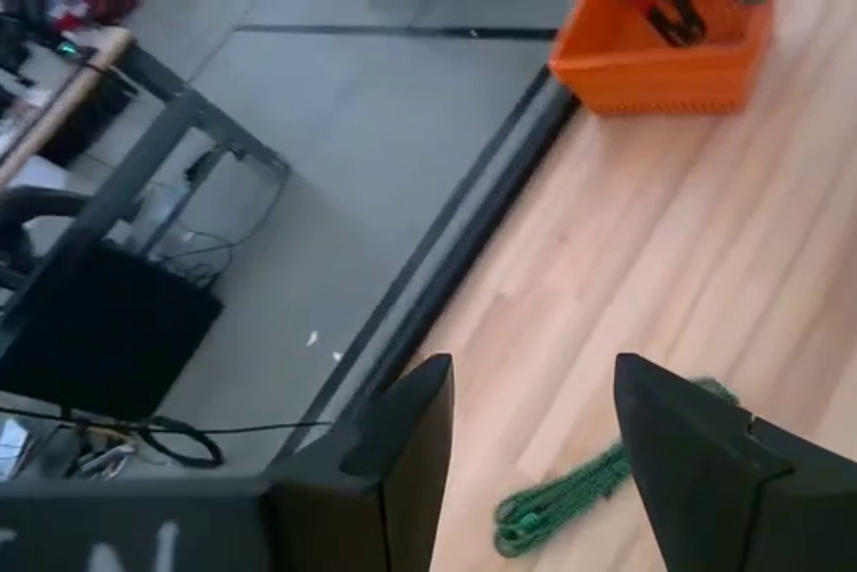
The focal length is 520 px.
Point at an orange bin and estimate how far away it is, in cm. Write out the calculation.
Position in the image: (630, 73)
Edges: (551, 57), (762, 57)
Span in the image = 762 − 551 = 211 px
Real span ≈ 15.4 cm
Depth = focal length × real span / span in the image = 520 × 15.4 / 211 = 38.0 cm
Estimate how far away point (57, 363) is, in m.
1.863
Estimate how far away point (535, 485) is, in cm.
33.3
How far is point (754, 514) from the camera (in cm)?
6.0
